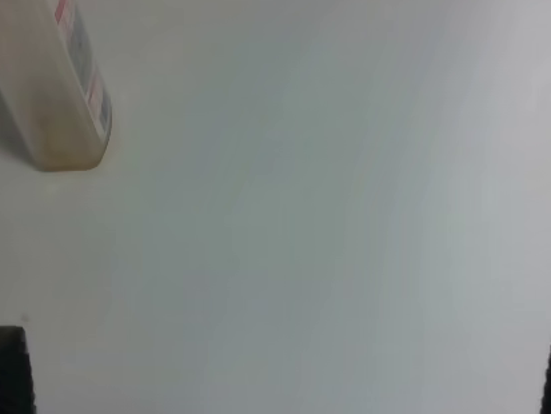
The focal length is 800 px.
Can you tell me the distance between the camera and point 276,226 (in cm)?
38.5

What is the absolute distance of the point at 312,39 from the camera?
463 mm

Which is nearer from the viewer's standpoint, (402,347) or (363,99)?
(402,347)

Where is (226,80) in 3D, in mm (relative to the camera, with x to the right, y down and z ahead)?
(-27, -70, 445)

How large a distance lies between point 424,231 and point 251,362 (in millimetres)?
104

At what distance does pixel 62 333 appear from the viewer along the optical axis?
35.6cm

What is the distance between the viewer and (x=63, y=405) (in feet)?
1.103

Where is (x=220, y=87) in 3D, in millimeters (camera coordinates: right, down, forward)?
(-30, -66, 443)

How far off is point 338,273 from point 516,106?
14.0 cm

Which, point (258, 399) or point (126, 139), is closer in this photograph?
point (258, 399)

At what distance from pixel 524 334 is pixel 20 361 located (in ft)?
0.905

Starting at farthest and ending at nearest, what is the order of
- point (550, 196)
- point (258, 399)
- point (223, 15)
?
point (223, 15) → point (550, 196) → point (258, 399)

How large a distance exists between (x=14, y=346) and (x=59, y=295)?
10.55 inches

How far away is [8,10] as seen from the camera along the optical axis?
1.070 feet

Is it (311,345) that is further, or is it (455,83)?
(455,83)

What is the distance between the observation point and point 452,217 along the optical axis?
0.385 meters

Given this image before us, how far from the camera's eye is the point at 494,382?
0.334 meters

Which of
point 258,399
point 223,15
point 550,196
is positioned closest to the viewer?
point 258,399

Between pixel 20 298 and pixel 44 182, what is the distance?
0.221 feet

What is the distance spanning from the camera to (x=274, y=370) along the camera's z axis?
0.341 meters

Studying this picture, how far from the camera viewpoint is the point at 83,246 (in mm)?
384

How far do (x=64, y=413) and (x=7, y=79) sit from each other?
0.485 ft

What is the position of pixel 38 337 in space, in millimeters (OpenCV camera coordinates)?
(-105, 57, 356)
